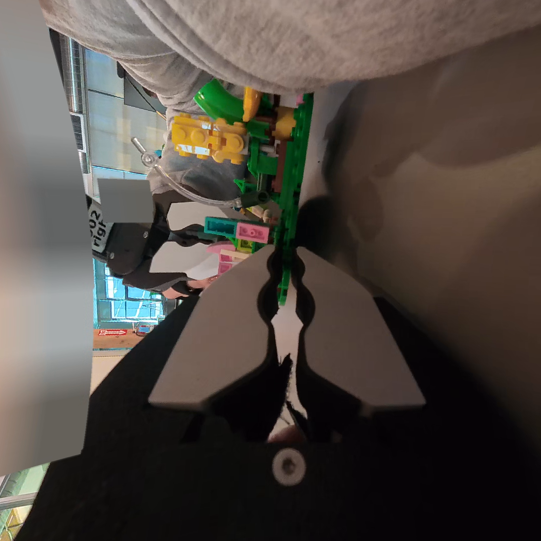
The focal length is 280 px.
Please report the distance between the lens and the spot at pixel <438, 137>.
8.4 cm

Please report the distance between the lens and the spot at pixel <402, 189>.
9.8 cm

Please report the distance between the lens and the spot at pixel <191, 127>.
12.7 cm

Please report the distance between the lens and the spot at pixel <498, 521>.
4.2 cm

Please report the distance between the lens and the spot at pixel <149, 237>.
24.5 cm

